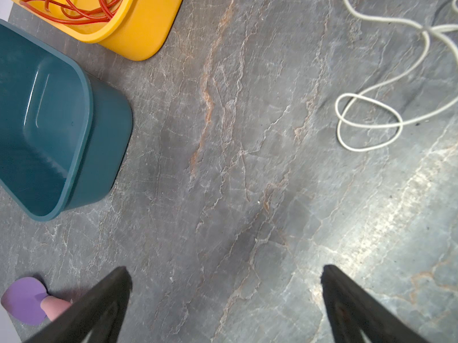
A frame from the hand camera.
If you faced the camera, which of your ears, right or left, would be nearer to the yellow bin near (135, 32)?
Right.
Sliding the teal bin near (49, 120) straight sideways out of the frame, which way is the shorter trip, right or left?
Left.
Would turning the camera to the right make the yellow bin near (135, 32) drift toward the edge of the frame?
Yes.
